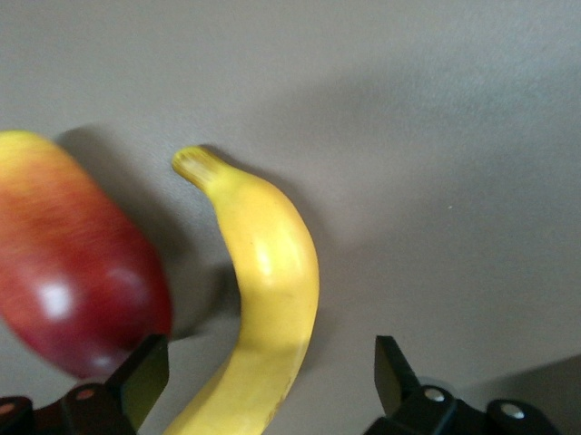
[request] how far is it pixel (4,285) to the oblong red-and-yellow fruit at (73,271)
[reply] 1.0in
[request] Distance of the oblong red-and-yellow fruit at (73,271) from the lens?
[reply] 5.5in
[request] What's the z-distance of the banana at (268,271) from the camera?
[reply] 6.0in
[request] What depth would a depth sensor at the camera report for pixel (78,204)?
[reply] 5.6in
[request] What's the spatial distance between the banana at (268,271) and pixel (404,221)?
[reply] 3.1in
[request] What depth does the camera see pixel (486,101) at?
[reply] 6.7in
